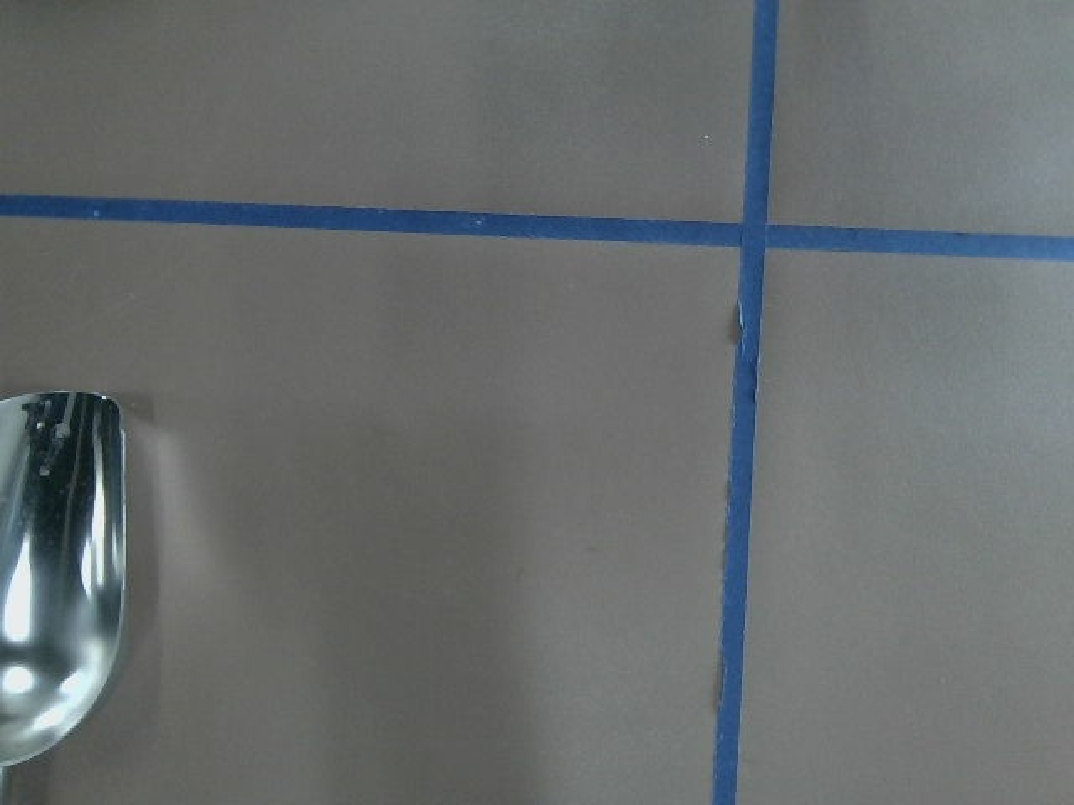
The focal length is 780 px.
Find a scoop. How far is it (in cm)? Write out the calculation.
Pixel: (61, 436)
Endpoints: (62, 393), (62, 737)
Size in pixels = 737 - 393 = 344 px
Real size ≈ 14.5 cm
Distance from the camera = focal length * real size / size in pixels = 780 * 14.5 / 344 = 32.9 cm
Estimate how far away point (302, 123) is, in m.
0.341
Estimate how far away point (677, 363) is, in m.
0.336
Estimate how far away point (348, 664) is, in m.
0.341
